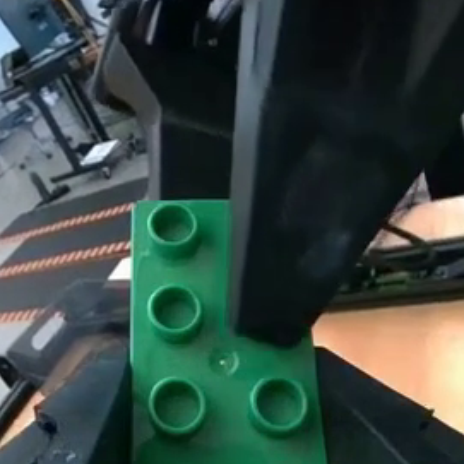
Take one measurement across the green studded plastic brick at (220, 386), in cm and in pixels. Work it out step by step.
Real span ~ 3.0 cm
Opposite edges: (132, 386), (317, 386)
Span in pixels = 317 - 132 = 185 px
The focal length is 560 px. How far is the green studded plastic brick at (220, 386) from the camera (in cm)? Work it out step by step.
Distance from the camera = focal length * real span / span in pixels = 560 * 3.0 / 185 = 9.1 cm
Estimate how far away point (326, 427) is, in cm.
8.4
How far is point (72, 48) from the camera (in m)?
3.988
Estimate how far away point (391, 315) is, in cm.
51.0
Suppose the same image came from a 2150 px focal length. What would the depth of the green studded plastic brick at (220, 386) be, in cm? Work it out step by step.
Distance from the camera = focal length * real span / span in pixels = 2150 * 3.0 / 185 = 34.9 cm
